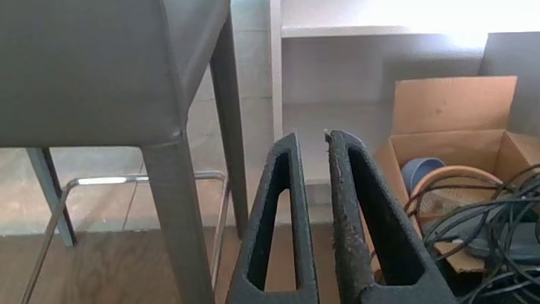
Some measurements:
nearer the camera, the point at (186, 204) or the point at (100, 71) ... The point at (100, 71).
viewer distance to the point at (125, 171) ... 1233 millimetres.
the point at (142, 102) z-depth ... 393 millimetres.
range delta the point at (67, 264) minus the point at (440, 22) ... 173 millimetres.
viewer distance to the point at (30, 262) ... 995 millimetres.
